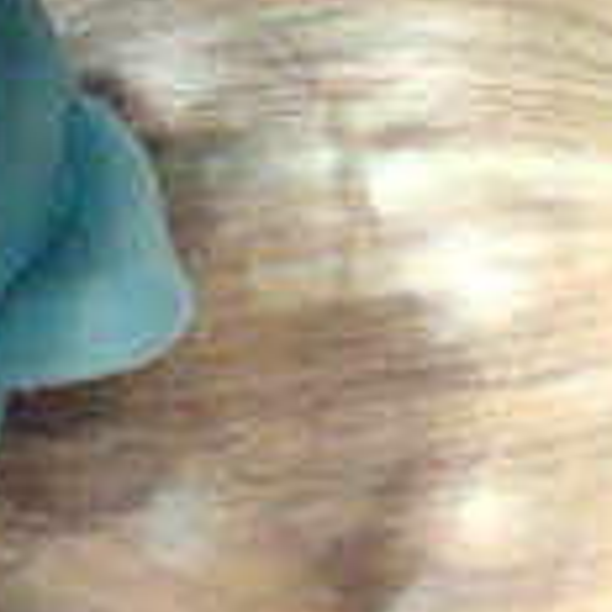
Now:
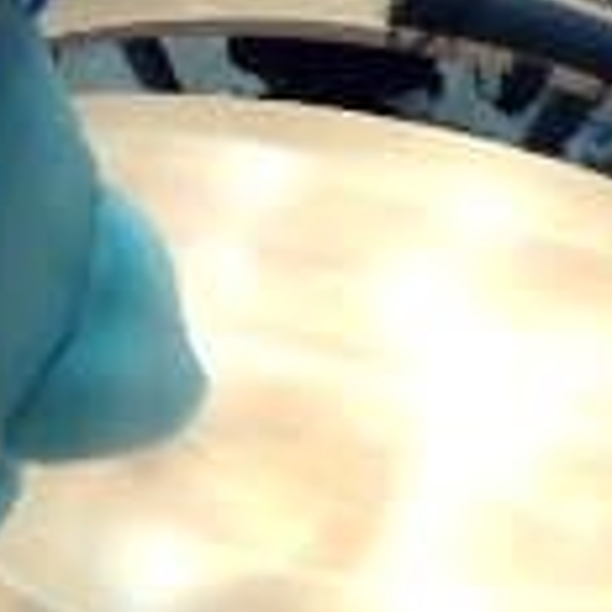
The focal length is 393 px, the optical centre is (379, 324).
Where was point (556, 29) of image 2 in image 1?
out of view
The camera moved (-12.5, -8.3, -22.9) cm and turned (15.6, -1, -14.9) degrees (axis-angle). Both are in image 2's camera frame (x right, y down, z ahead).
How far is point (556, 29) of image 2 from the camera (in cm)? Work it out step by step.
In image 1: out of view, so can't triangulate
Estimated depth ≈ 30.4 cm
